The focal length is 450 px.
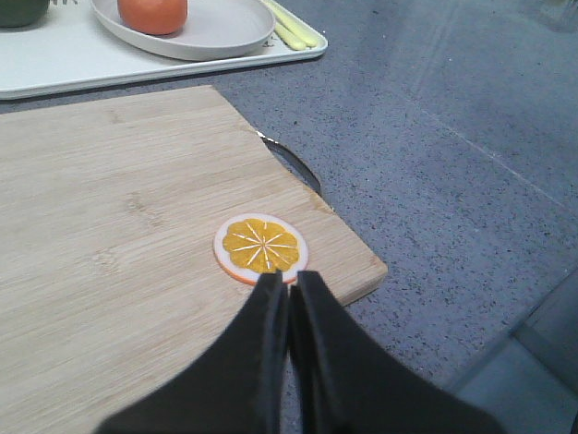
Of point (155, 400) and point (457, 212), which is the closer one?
point (155, 400)

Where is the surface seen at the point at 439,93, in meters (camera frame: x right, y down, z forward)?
(0.176, -0.144, 0.526)

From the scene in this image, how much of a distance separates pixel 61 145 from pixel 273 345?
11.20 inches

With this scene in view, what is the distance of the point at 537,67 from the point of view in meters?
0.653

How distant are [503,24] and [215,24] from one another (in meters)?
0.526

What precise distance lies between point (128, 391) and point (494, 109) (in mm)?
487

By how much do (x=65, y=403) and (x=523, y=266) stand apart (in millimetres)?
309

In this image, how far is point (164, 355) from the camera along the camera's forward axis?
0.750 ft

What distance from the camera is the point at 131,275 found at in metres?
0.256

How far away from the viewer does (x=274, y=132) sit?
0.404m

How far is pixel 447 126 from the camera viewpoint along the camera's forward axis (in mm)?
474

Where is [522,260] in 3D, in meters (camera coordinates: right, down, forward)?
(0.176, 0.033, 0.346)

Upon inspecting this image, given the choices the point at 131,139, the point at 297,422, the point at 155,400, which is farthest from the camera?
the point at 131,139

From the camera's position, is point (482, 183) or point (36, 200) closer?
point (36, 200)

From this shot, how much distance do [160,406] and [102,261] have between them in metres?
0.213

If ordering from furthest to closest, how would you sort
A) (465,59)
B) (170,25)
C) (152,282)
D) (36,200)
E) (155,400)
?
(465,59)
(170,25)
(36,200)
(152,282)
(155,400)

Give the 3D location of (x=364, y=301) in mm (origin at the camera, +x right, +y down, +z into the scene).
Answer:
(47, 53, 288)

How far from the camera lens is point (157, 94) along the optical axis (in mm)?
383

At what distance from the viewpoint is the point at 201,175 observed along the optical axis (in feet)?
1.055

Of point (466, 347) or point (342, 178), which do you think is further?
point (342, 178)

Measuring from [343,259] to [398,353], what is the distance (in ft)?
0.208

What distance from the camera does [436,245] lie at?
0.339 meters

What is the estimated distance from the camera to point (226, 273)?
267 millimetres
